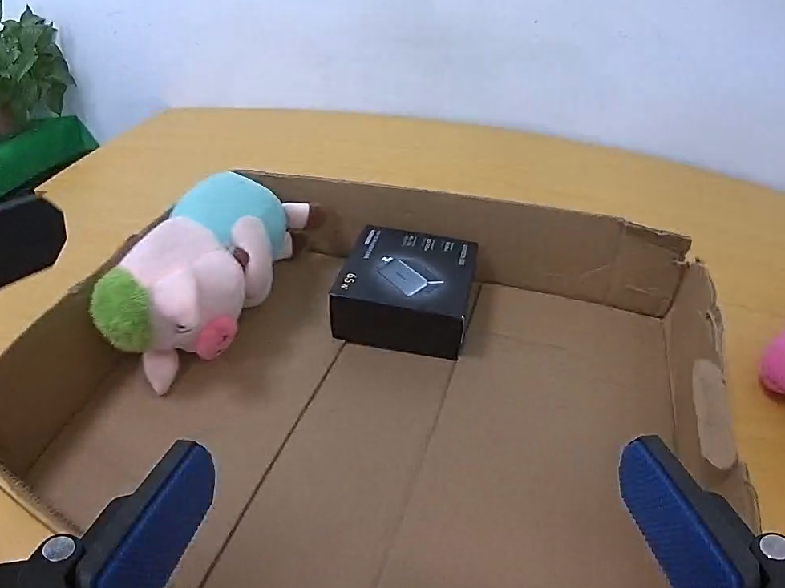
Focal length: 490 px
Operator: Compared with the pig plush, which side is the black box located at (x=406, y=291) on in the image, left or right?
Robot: right
Operator: is the black box located at (x=406, y=291) less than 20 cm across
Robot: yes
